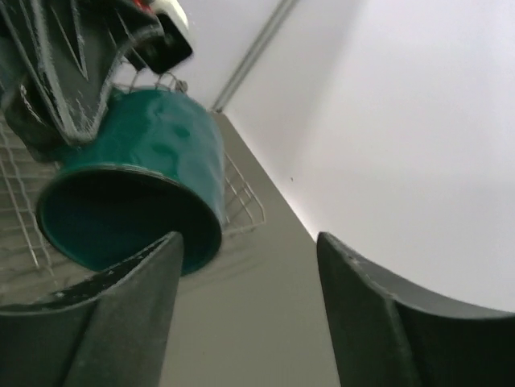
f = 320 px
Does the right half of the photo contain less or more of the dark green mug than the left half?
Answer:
less
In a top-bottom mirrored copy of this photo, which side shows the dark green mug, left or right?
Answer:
left
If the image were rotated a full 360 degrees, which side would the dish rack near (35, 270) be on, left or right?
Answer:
left
